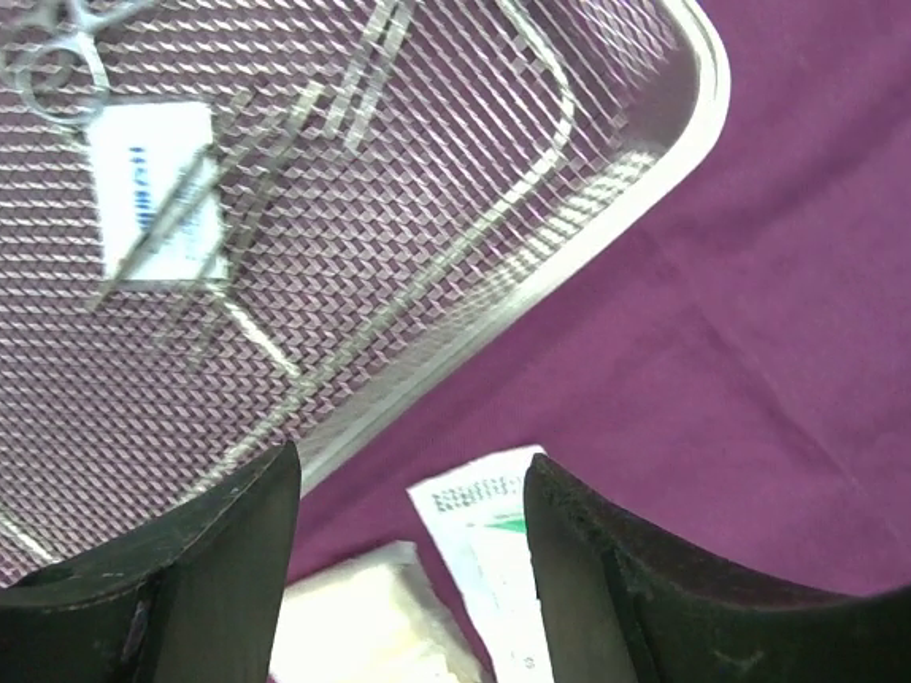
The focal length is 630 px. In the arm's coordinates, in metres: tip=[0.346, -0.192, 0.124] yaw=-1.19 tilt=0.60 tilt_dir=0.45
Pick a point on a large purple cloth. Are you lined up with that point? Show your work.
Large purple cloth: at (729, 374)
Where the gripper would land if it went straight down: (417, 410)
Offset right in the image ~ 0.120 m
Offset up in the image ~ -0.003 m
Image right, in the arm's axes = (cos(yaw), sin(yaw)) = (cos(-1.19), sin(-1.19)) = (0.372, -0.928)
Image up, in the arm's axes = (-sin(yaw), cos(yaw)) = (0.928, 0.372)
Move = offset right * image right + offset up * image up = 0.120 * (0.372, -0.928) + (-0.003) * (0.928, 0.372) = (0.042, -0.112) m
Target = tip + move = (0.346, -0.192) + (0.042, -0.112) = (0.388, -0.304) m
Distance to move = sqrt(0.042**2 + (-0.112)**2) = 0.120 m
Lined up (within 0.02 m)? 0.120 >= 0.02, so no
